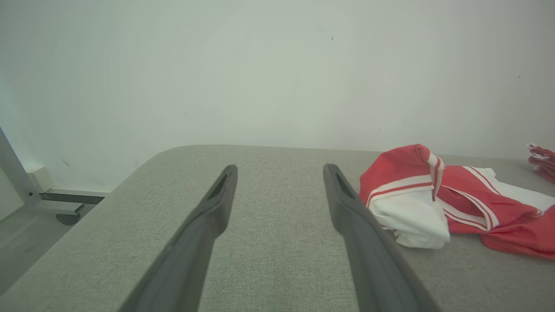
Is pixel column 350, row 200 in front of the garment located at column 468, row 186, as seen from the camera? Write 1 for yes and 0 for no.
1
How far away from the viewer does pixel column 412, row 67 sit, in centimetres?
56.3 centimetres
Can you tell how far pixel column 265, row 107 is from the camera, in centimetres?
61.3 centimetres
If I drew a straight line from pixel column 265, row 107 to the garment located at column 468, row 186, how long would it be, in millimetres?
492 millimetres
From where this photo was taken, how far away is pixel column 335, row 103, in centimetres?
60.8 centimetres
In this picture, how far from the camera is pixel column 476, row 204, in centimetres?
25.5 centimetres
